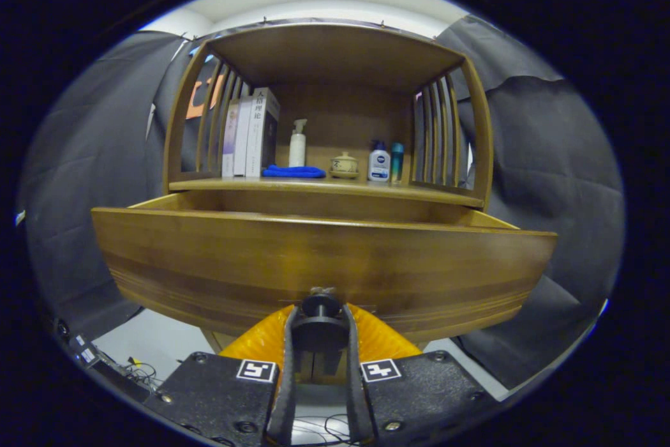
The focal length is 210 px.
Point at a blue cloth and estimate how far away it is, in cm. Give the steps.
Pixel: (296, 172)
Edge pixels: (263, 170), (325, 172)
Apparent span = √((325 - 263)² + (172 - 170)²) = 62 px
Physical span ≈ 14.7 cm
Distance = focal length × physical span / apparent span = 210 × 14.7 / 62 = 49.8 cm
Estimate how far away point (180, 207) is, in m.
0.263
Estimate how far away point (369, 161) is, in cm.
57.2
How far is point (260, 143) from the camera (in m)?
0.426
